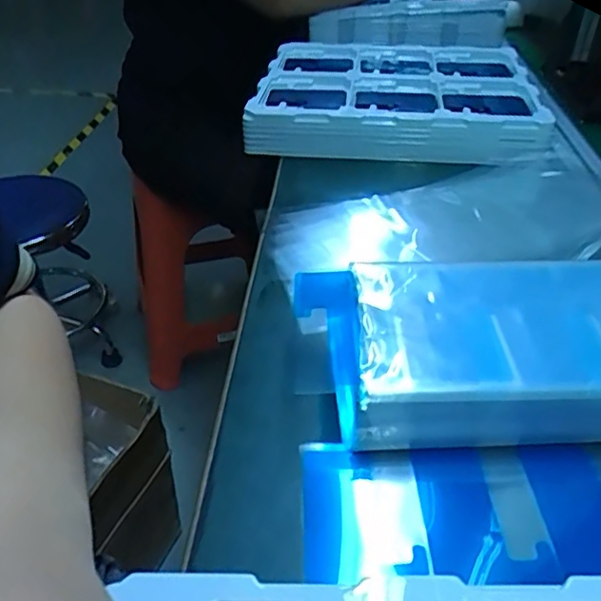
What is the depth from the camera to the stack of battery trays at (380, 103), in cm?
74.6
